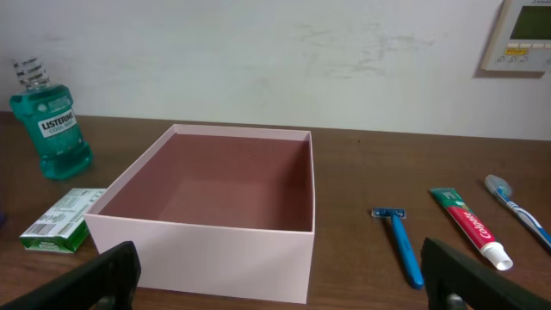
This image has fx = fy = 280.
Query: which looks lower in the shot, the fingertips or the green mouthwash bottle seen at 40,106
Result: the fingertips
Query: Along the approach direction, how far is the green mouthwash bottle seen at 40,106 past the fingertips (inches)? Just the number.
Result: 12.0
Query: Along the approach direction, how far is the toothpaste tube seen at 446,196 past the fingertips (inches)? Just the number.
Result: 10.3
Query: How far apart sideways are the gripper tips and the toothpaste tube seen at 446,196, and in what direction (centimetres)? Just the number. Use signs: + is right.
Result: +24.2
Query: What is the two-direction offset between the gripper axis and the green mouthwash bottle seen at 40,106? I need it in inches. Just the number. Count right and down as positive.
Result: (-12.8, +1.1)
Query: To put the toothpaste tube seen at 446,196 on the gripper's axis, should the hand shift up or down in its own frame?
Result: down
